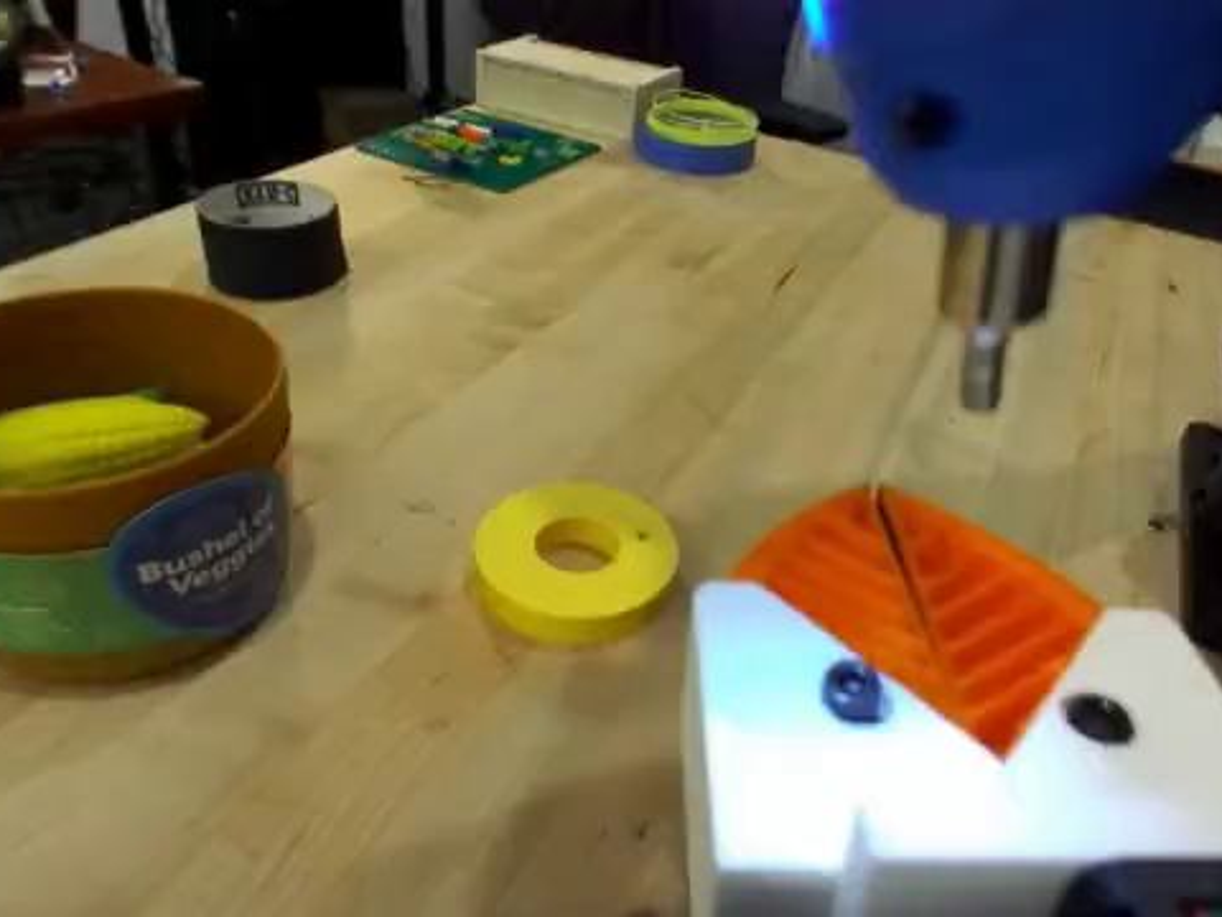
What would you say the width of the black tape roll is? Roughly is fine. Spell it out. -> eighty-two millimetres
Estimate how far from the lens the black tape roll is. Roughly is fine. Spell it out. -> five hundred sixty-four millimetres
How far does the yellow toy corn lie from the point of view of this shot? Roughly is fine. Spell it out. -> three hundred forty millimetres
